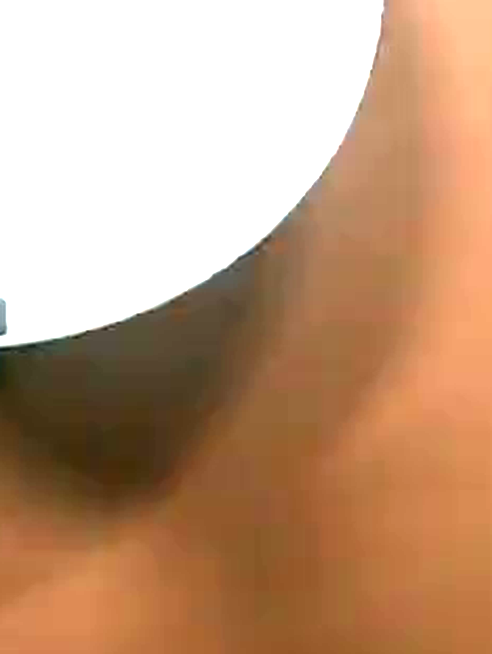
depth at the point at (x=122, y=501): 212 mm
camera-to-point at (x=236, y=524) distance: 213 mm
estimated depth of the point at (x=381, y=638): 212 mm
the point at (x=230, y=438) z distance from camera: 213 mm
